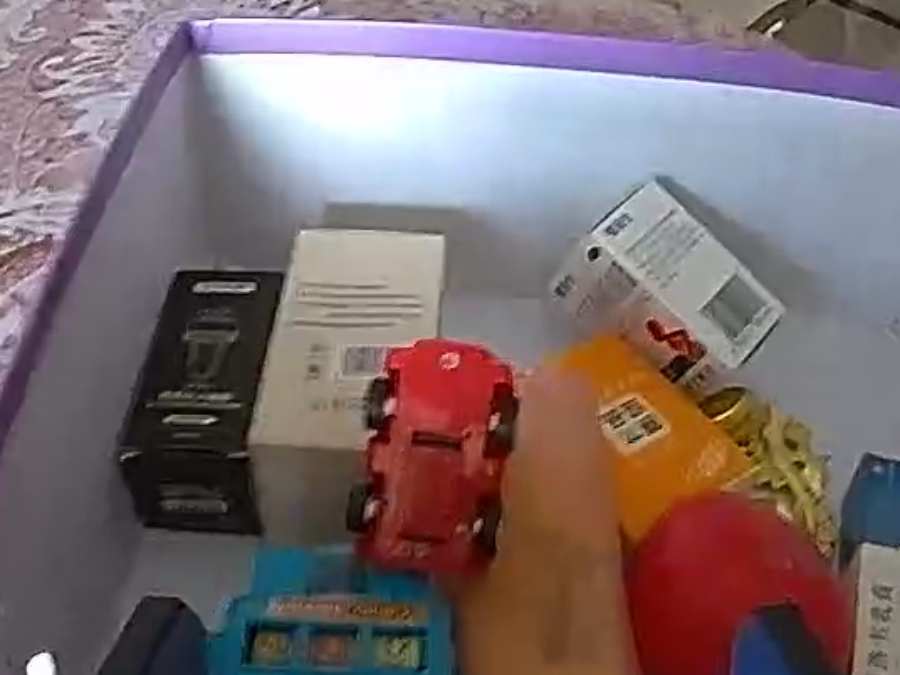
Tell me the x, y and z of the red toy truck as seen from the camera, in cm, with x right, y down, z forward.
(-0.6, 1.4, 24.5)

Camera-frame coordinates of the blue toy (x right, y down, z forward), in cm?
(-3.1, 6.4, 22.9)

